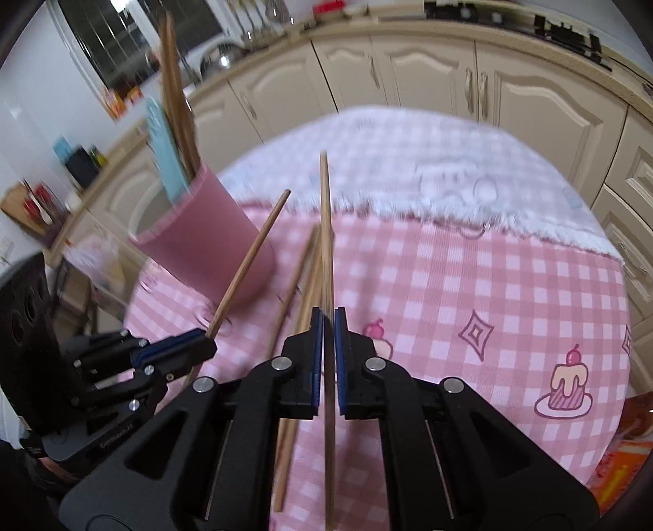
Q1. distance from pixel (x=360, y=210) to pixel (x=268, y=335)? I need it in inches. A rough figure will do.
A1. It's about 5 in.

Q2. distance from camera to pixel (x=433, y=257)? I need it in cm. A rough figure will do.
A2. About 18 cm.

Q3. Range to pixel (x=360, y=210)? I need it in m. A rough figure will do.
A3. Somewhere near 0.23 m.

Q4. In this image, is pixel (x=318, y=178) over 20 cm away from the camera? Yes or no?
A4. yes

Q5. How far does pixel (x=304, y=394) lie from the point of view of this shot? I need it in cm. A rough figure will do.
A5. Maybe 7 cm.

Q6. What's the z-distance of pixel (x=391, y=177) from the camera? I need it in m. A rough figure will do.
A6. The camera is 0.24 m from pixel (x=391, y=177).

